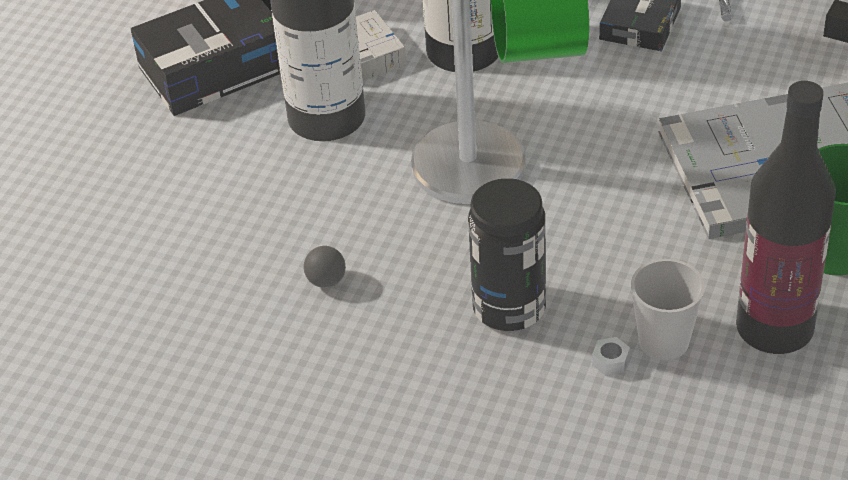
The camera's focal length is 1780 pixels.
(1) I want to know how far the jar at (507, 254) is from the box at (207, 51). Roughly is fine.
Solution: 0.5 m
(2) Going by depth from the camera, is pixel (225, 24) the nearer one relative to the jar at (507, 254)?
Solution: No
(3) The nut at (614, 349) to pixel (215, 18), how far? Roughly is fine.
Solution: 0.6 m
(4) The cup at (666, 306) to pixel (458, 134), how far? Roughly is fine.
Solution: 0.3 m
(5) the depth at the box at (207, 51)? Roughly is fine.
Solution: 2.0 m
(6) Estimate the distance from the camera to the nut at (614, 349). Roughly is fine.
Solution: 1.7 m
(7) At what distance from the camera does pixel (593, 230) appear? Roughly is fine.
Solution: 1.8 m
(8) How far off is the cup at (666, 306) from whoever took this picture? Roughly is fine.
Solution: 1.7 m
